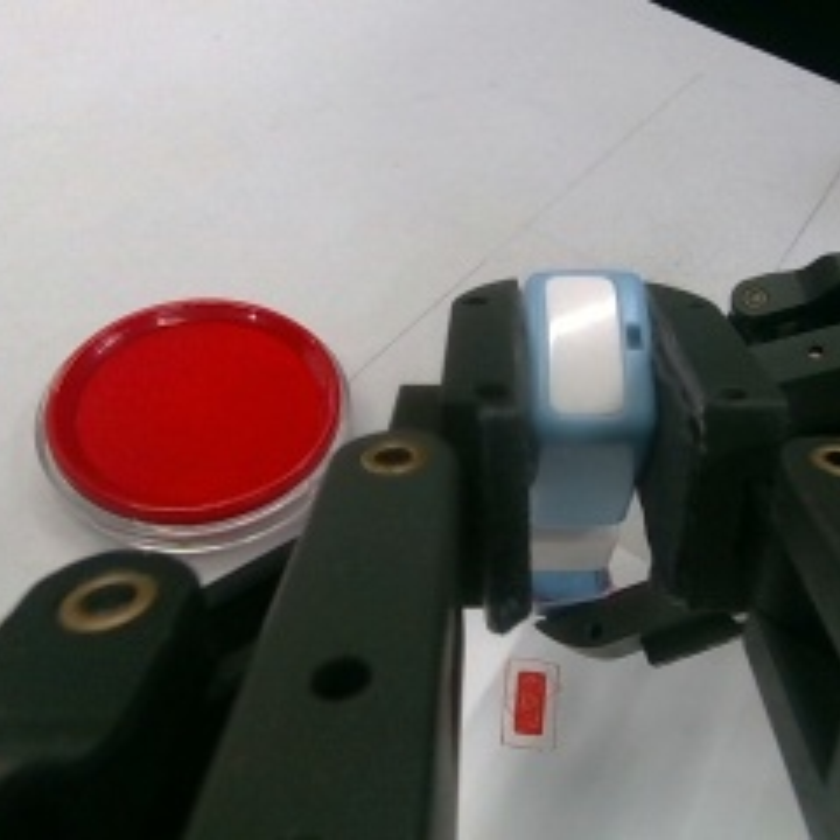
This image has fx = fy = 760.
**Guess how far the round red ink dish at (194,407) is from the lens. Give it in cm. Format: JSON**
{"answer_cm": 20.5}

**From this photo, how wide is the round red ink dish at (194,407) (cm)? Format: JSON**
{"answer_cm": 7.4}

